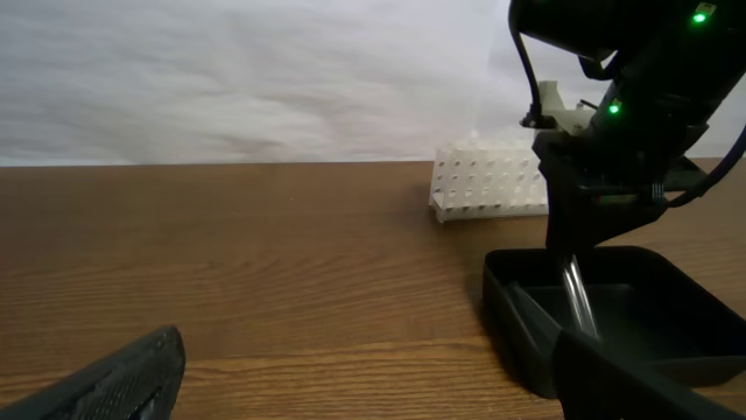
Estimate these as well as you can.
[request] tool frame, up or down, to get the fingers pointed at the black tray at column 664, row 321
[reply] down
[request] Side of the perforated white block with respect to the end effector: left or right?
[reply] right
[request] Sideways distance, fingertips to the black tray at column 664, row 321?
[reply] right 0.273 m
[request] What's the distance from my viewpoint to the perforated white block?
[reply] 0.477 m
